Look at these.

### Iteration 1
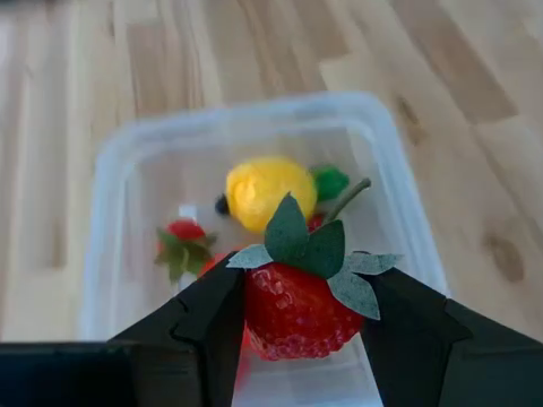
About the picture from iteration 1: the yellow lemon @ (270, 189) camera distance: 21.3 centimeters

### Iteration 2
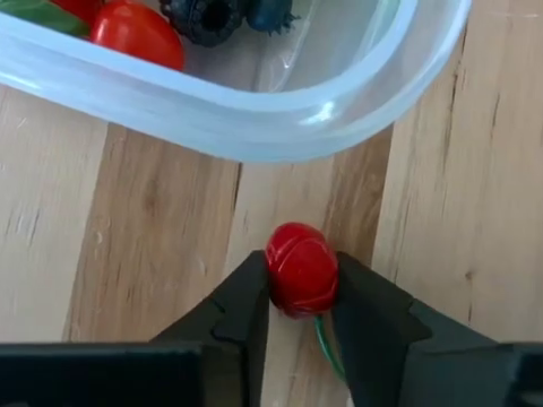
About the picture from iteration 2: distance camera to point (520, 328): 11.2 centimeters

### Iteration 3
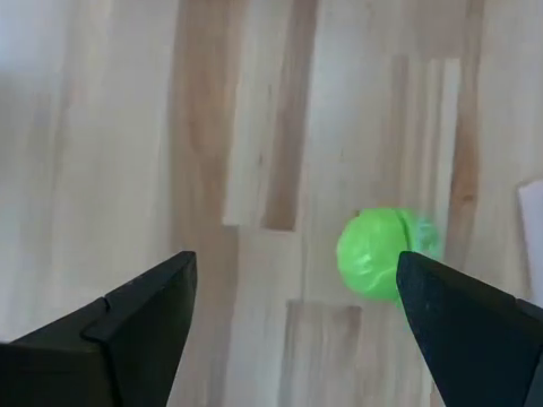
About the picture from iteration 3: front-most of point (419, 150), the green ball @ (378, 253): The green ball @ (378, 253)
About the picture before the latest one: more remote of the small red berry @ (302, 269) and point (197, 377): The small red berry @ (302, 269)
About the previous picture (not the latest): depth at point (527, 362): 3.5 centimeters
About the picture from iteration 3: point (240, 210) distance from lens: 22.7 centimeters
